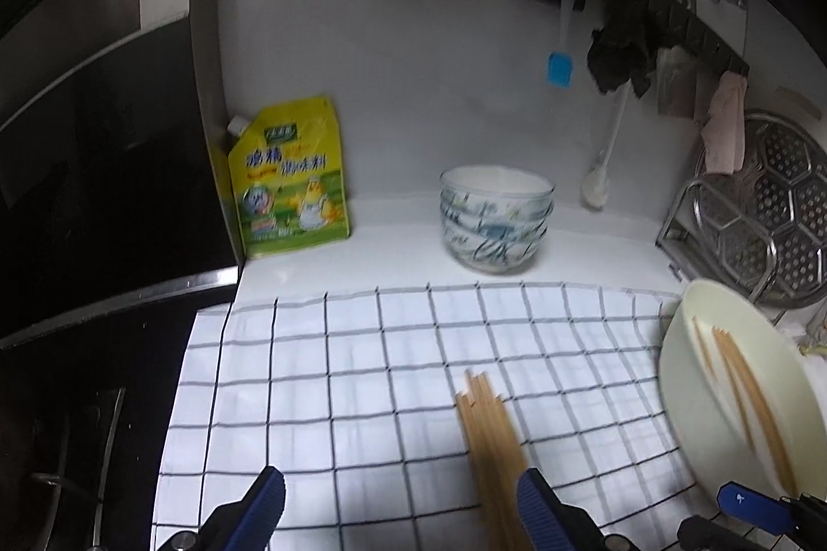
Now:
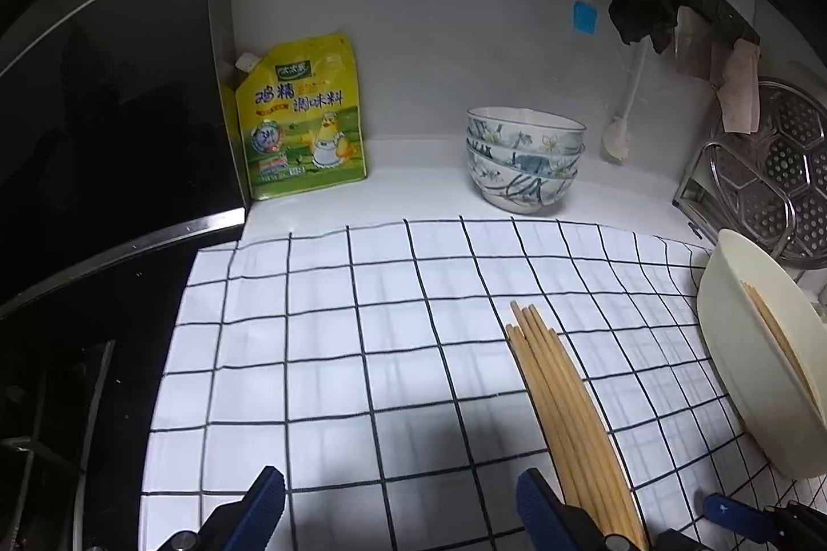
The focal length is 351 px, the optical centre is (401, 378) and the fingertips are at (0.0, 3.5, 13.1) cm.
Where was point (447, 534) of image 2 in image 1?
out of view
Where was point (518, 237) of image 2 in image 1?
[481, 303]
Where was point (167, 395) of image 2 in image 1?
[172, 445]
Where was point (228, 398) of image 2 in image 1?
[221, 451]
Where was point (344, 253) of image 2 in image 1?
[321, 322]
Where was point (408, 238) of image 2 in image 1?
[377, 309]
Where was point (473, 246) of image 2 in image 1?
[436, 315]
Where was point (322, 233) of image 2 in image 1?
[304, 301]
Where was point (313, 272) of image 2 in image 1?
[293, 341]
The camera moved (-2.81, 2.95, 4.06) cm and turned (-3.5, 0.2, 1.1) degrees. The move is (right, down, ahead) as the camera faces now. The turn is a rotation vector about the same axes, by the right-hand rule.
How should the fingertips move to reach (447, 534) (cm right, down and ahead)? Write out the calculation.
Same point in image 1: out of view, so can't triangulate
Depth ≈ 15.6 cm
Right of the camera ≈ 2.2 cm
Down from the camera ≈ 7.5 cm
From the fingertips = (right, down, depth) - fingertips = (2.2, 7.5, 15.6) - (0.0, 3.5, 13.1) = (2.2, 4.0, 2.5) cm
Between the fingers? no
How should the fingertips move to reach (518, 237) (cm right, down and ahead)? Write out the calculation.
Same point in image 1: (481, 303)
Lens distortion: too large to triangulate
Depth ≈ 26.8 cm
Right of the camera ≈ 10.0 cm
Down from the camera ≈ -12.0 cm
From the fingertips = (right, down, depth) - fingertips = (10.0, -12.0, 26.8) - (0.0, 3.5, 13.1) = (10.0, -15.5, 13.7) cm
Between the fingers? no
